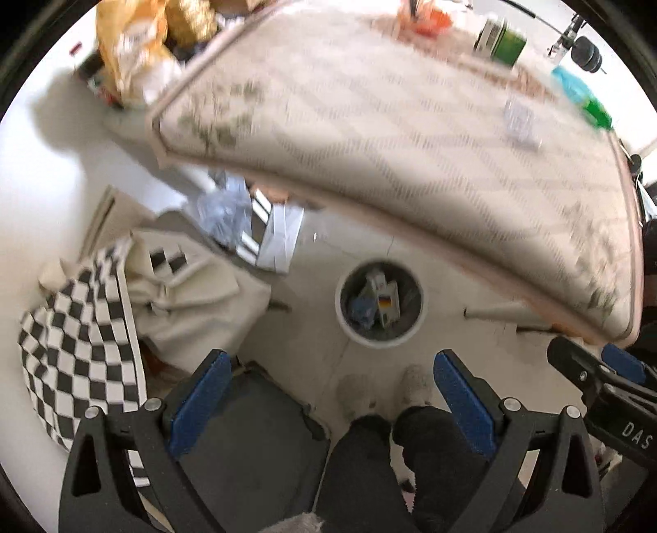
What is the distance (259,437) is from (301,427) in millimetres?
209

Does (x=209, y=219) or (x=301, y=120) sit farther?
(x=209, y=219)

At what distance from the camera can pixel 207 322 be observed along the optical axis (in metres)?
0.46

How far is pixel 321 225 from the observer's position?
0.99 metres

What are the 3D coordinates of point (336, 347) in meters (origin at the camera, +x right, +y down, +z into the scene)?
(0.023, 0.271, 0.908)

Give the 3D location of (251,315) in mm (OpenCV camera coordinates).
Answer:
(-164, 83, 495)

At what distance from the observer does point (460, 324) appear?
2.892 ft

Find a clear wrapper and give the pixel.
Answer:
(519, 121)

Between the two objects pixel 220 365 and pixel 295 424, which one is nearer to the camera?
pixel 220 365

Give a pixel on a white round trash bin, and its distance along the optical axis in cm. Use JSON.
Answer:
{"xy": [340, 315], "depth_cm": 66.0}

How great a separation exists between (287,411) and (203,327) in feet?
1.65

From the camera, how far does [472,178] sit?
0.19 meters

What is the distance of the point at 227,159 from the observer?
0.26m

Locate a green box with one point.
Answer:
[500, 39]

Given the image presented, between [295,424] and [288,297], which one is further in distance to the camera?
[288,297]

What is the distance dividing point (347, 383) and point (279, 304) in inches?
15.20

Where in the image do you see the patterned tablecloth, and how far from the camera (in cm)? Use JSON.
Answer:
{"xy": [369, 122], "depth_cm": 20.6}

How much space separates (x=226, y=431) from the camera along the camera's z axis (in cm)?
50.2

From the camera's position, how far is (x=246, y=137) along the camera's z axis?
22.3cm

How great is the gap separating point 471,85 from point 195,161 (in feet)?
1.25

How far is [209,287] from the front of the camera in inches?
17.61

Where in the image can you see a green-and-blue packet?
(582,98)
